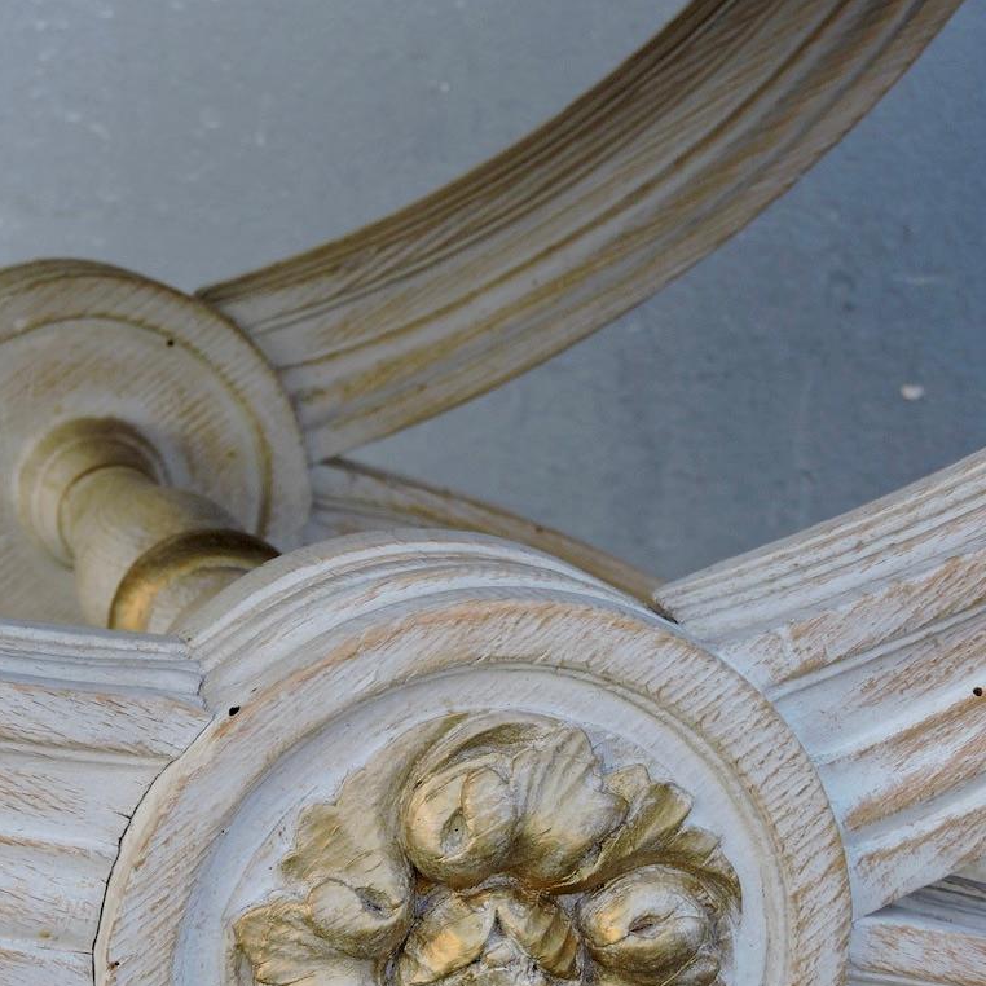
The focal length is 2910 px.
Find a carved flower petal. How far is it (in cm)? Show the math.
Pixel: (355, 866)
Edge pixels: (352, 777), (359, 955)
Span in the image = √((359 − 352)² + (955 − 777)²) = 178 px
True span ≈ 2.5 cm
Depth = focal length × true span / span in the image = 2910 × 2.5 / 178 = 40.9 cm
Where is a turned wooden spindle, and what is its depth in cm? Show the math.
Pixel: (130, 529)
Edge pixels: (34, 457), (216, 593)
Span in the image = √((216 − 34)² + (593 − 457)²) = 227 px
True span ≈ 5.1 cm
Depth = focal length × true span / span in the image = 2910 × 5.1 / 227 = 65.4 cm
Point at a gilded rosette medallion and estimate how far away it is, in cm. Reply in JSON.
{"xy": [484, 960], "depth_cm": 40.9}
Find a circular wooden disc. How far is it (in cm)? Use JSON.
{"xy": [304, 756], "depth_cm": 39.8}
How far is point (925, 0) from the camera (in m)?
0.692
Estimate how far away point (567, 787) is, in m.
0.404
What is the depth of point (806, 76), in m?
0.720
